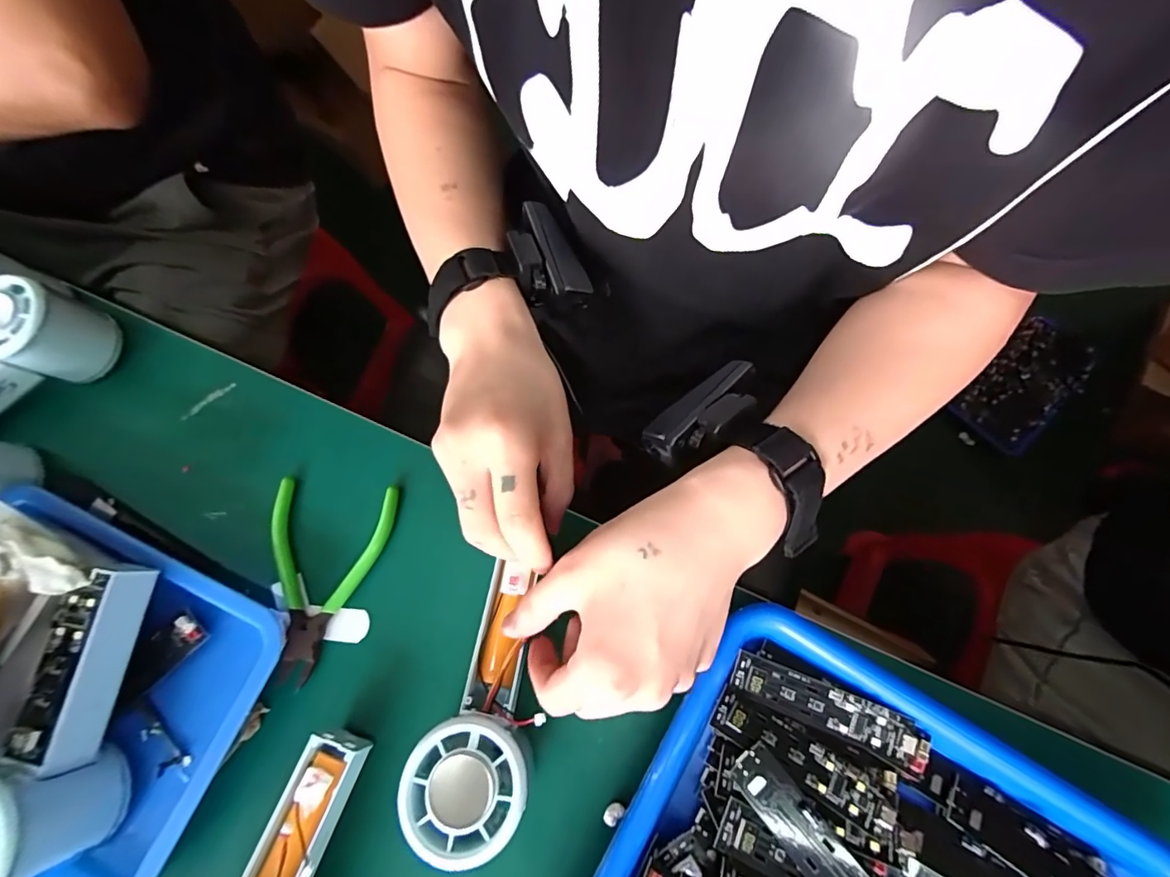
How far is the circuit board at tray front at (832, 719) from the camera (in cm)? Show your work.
Edges: (737, 663), (929, 757)
Physical size across the view ~ 11.4 cm
Apparent size = sqrt((929 - 737)**2 + (757 - 663)**2) = 214 px
Focal length ~ 500 px
Distance from the camera = focal length * physical size / apparent size = 500 * 11.4 / 214 = 26.6 cm
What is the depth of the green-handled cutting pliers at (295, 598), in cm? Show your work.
Edges: (291, 476), (273, 693)
Physical size across the view ~ 13.5 cm
Apparent size = sqrt((291 - 273)**2 + (693 - 476)**2) = 218 px
Distance from the camera = focal length * physical size / apparent size = 500 * 13.5 / 218 = 31.0 cm
